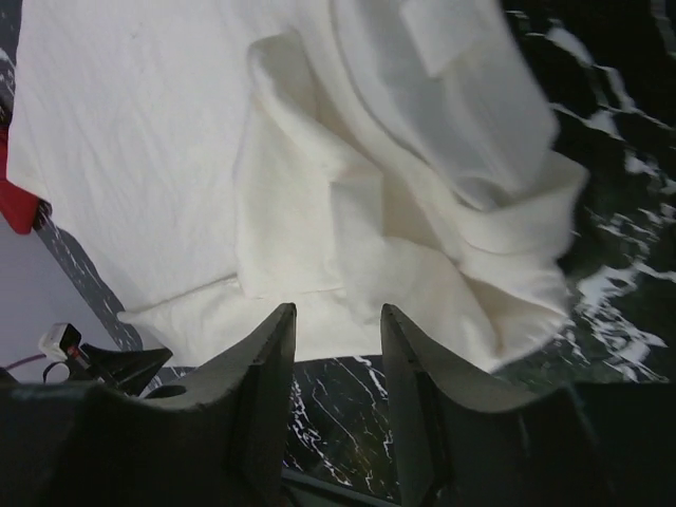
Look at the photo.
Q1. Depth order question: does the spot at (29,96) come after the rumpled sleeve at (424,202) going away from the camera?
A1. Yep.

